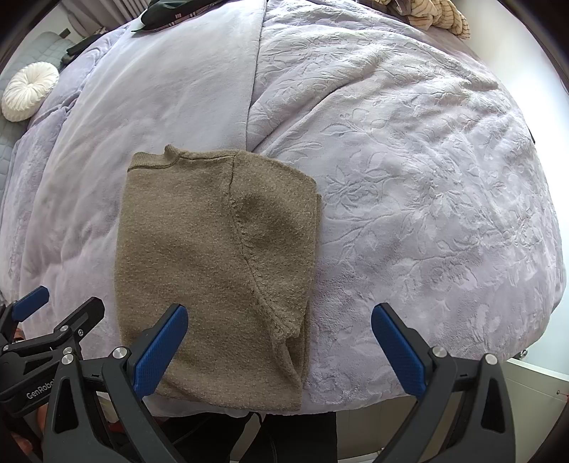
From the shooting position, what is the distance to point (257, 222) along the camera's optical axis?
0.188 metres

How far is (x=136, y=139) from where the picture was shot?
24.4 centimetres

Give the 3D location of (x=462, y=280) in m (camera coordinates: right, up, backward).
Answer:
(0.220, -0.045, -0.191)

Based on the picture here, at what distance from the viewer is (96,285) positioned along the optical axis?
211 millimetres

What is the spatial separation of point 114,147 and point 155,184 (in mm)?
158

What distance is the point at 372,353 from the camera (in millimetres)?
184

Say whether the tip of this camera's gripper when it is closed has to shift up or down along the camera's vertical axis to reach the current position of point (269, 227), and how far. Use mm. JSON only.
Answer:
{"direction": "up", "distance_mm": 49}

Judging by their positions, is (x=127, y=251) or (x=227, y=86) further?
(x=227, y=86)

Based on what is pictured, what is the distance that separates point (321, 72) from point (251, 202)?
0.250 metres

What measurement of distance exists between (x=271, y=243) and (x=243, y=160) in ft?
0.299

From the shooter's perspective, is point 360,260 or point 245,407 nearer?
point 245,407

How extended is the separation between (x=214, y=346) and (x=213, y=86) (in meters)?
0.346

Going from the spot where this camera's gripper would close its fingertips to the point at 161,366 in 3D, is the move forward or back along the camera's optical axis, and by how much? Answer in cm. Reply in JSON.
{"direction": "back", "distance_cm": 5.2}

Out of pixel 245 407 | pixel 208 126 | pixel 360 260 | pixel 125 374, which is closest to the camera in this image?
pixel 125 374

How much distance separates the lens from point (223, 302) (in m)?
0.171

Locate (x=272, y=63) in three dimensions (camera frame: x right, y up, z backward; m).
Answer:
(-0.011, 0.284, -0.263)

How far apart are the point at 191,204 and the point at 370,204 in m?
0.186

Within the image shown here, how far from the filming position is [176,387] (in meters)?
0.145

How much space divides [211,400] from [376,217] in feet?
0.791

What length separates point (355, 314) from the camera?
0.644 feet

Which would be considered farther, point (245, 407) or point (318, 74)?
point (318, 74)

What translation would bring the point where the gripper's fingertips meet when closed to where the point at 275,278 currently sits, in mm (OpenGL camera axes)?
(-4, 7, -48)

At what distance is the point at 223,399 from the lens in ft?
0.486

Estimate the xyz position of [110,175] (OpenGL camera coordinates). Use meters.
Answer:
(-0.247, 0.098, -0.238)

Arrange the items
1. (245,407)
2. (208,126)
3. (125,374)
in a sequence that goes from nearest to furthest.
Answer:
1. (125,374)
2. (245,407)
3. (208,126)

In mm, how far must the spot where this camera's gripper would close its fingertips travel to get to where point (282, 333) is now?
41

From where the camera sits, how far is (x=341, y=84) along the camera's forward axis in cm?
25.0
